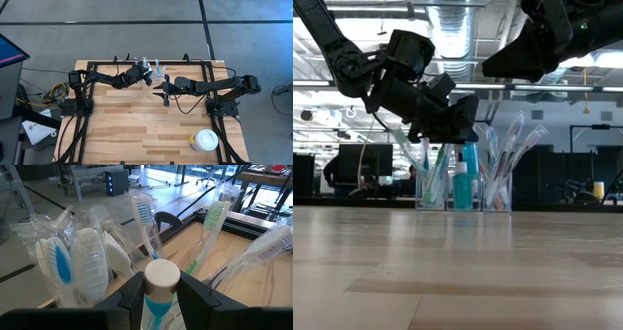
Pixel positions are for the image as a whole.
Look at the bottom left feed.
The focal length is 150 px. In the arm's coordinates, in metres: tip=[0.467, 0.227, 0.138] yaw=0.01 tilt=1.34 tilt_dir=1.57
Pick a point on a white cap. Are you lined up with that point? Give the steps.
White cap: at (161, 275)
Where the gripper would land if it went straight down: (161, 274)
Gap right in the picture: about -0.002 m
Gap up in the picture: about -0.016 m
Picture right, in the arm's axes = (cos(yaw), sin(yaw)) = (cos(0.01), sin(0.01)) = (1.000, 0.010)
Picture up, in the arm's axes = (-sin(yaw), cos(yaw)) = (-0.010, 1.000)
Move = gap right * picture right + gap up * picture up = -0.002 * (1.000, 0.010) + (-0.016) * (-0.010, 1.000) = (-0.002, -0.016) m
New position = tip + move = (0.467, 0.227) + (-0.002, -0.016) = (0.465, 0.211) m
Distance to move = sqrt((-0.002)^2 + (-0.016)^2) = 0.016 m
Lined up (within 0.02 m)? 0.016 < 0.02, so yes
